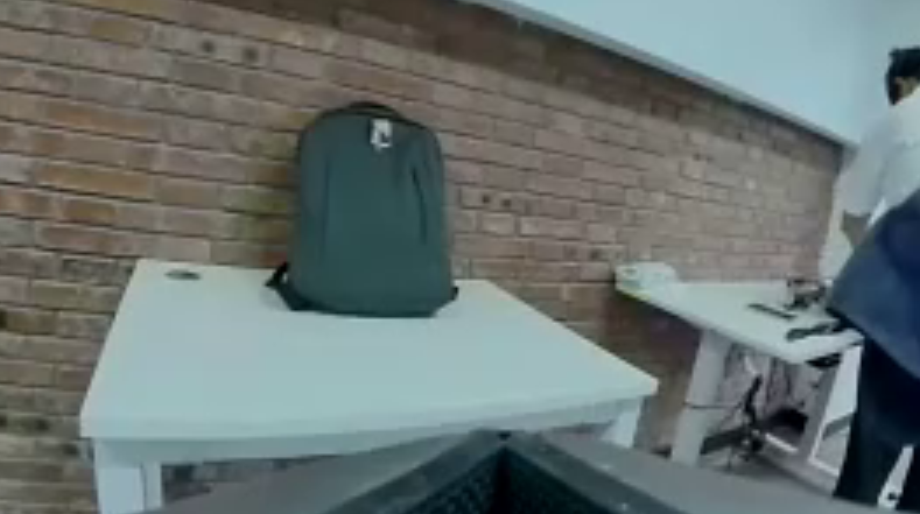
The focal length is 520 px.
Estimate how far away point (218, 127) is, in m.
0.98
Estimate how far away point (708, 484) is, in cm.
8.6
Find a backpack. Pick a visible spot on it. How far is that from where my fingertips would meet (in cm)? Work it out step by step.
Where the fingertips would meet: pixel (529, 423), depth: about 11.0 cm
Backpack: pixel (372, 215), depth: about 91.3 cm
Forward = object depth - fingertip depth = 91.3 - 11.0 = 80.3 cm
Right of the fingertips: about -22.1 cm
Down from the fingertips: about 0.6 cm
Total distance = sqrt(forward^2 + right^2 + down^2) = sqrt(80.3^2 + (-22.1)^2 + 0.6^2) = 83.3 cm
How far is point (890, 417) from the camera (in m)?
0.22
